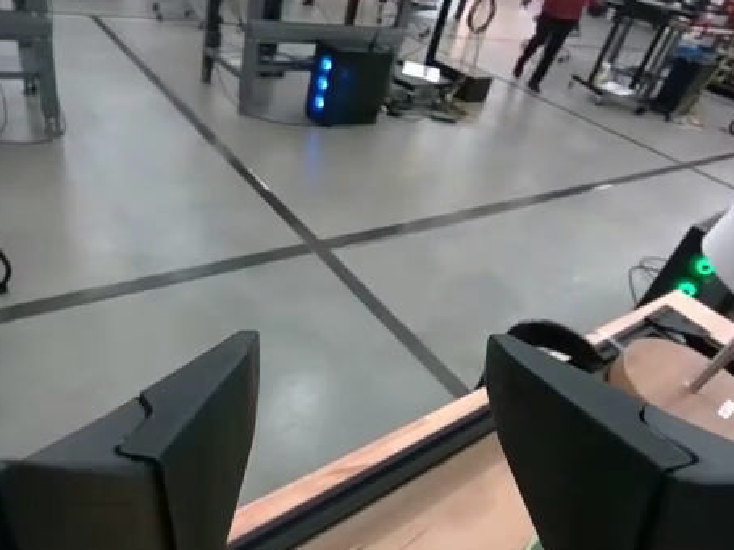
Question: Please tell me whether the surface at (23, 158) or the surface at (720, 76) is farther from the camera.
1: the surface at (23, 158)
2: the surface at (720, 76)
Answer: 2

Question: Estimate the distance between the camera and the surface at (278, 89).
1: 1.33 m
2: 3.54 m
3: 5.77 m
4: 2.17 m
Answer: 2

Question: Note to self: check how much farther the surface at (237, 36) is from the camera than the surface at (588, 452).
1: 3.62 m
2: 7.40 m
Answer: 1

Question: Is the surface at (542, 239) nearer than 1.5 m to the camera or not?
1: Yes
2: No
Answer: 2

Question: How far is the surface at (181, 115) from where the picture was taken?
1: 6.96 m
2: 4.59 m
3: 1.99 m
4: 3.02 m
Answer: 4

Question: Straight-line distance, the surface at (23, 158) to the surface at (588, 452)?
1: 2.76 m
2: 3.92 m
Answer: 1

